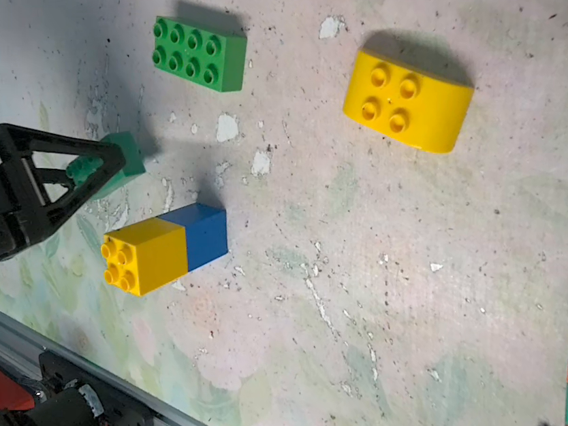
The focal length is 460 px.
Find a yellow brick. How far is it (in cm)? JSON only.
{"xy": [411, 106], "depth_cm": 22.1}
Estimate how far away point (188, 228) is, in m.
0.31
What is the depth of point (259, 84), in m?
0.29
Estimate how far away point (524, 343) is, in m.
0.23
